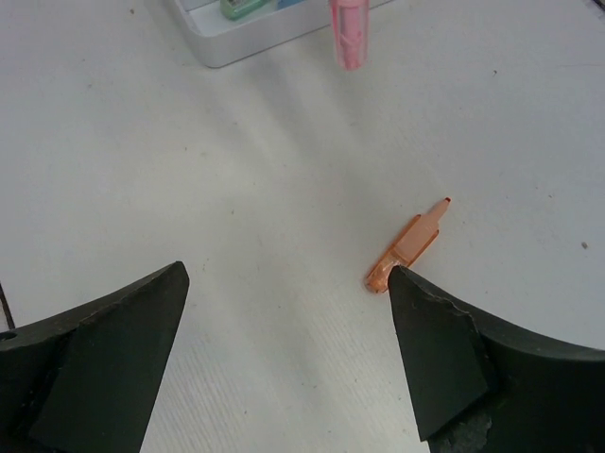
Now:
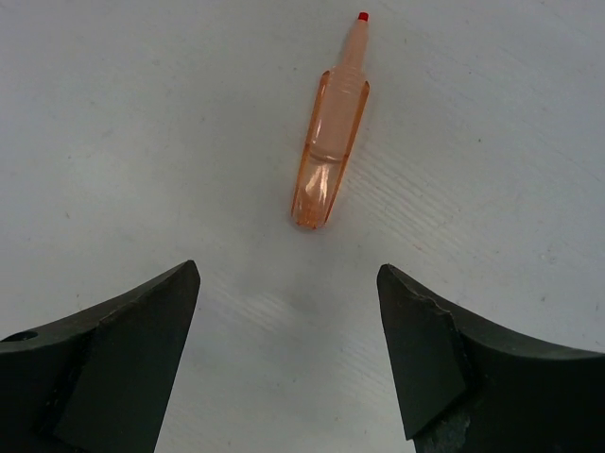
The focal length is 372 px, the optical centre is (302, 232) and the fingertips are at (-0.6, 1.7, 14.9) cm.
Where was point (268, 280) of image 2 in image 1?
[332, 312]
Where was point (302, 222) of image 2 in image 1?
[371, 284]
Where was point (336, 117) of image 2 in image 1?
[416, 237]
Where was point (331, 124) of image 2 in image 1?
[412, 239]
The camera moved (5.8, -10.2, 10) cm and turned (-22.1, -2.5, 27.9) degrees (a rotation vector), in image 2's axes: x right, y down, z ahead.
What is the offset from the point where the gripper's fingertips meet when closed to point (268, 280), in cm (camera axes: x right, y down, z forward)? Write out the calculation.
In image 1: (332, 312)
Lens distortion: small
Corrected for the turn = (332, 312) rotated by (22.1, 2.5, -27.9) degrees = (347, 145)
Shift in y = 145 - 280 = -135 px
Pixels from centre = 145 - 232 = -87 px
Depth = (focal length * move down - pixels from centre * move ahead) / shift = (372 * (-10.2) - (-87) * 10) / (-135) = (-3794.4 - (-870)) / (-135) = -2924.4 / (-135) = 21.7 cm
Right of the camera = (x - centre x) * depth / focal length = (268 - 302) * 21.7 / 372 = -2.0 cm
Down from the camera = (y - centre y) * depth / focal length = (280 - 232) * 21.7 / 372 = 2.8 cm
Offset = (right, down, depth) - fingertips = (-2.0, 2.8, 21.7) - (-0.6, 1.7, 14.9) = (-1.4, 1.1, 6.8) cm
Is that point where the fingertips would close? no
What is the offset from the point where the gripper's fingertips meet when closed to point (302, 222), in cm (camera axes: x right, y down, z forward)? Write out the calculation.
In image 1: (371, 284)
Lens distortion: small
Corrected for the turn = (371, 284) rotated by (22.1, 2.5, -27.9) degrees = (372, 99)
Shift in y = 99 - 222 = -123 px
Pixels from centre = 99 - 232 = -133 px
Depth = (focal length * move down - pixels from centre * move ahead) / shift = (372 * (-10.2) - (-133) * 10) / (-123) = (-3794.4 - (-1330)) / (-123) = -2464.4 / (-123) = 20.0 cm
Right of the camera = (x - centre x) * depth / focal length = (302 - 302) * 20.0 / 372 = 0.0 cm
Down from the camera = (y - centre y) * depth / focal length = (222 - 232) * 20.0 / 372 = -0.5 cm
Offset = (right, down, depth) - fingertips = (0.0, -0.5, 20.0) - (-0.6, 1.7, 14.9) = (0.6, -2.2, 5.1) cm
Is that point where the fingertips would close? no
